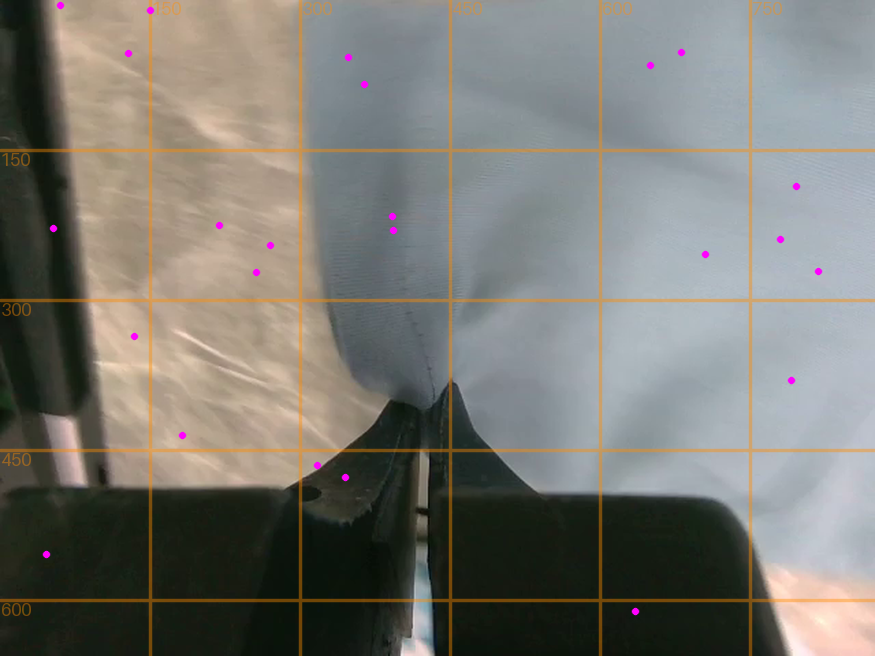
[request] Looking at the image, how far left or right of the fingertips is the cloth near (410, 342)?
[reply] Left: 0.006 meters.
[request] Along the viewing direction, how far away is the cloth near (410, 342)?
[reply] 0.159 meters.
